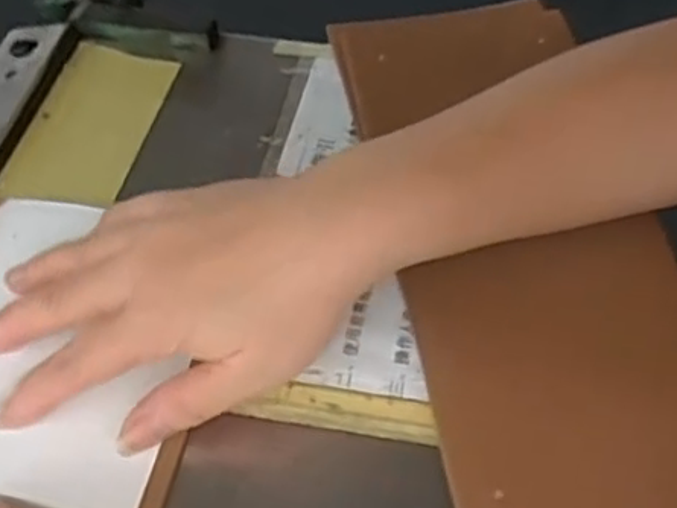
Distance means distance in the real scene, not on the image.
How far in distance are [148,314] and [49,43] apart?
0.224m

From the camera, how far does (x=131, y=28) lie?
0.491m

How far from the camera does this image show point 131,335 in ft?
1.079

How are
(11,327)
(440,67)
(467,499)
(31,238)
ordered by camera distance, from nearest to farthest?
(467,499) → (11,327) → (31,238) → (440,67)

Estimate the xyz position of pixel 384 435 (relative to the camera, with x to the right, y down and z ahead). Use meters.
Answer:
(0.018, 0.071, 0.345)

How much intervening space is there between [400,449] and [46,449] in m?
0.137

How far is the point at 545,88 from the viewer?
340 mm

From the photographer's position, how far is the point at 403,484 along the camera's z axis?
13.12 inches

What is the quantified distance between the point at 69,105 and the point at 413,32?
18.3cm

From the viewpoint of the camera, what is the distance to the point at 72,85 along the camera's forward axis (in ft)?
1.552

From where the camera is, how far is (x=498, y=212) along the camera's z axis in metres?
0.332

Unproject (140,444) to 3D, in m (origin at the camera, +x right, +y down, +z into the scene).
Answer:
(-0.075, 0.072, 0.338)

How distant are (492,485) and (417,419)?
41mm

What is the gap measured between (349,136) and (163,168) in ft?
0.302

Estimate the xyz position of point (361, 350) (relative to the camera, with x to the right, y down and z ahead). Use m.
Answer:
(0.010, 0.040, 0.368)

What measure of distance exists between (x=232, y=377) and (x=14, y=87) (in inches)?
9.13

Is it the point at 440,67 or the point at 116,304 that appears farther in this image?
the point at 440,67

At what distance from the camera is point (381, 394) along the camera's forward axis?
1.173 ft

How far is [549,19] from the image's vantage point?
476mm

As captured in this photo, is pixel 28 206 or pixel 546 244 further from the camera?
pixel 28 206

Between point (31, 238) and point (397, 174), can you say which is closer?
point (397, 174)

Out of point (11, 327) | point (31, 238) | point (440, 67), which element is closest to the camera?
point (11, 327)

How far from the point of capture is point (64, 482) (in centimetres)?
34.0
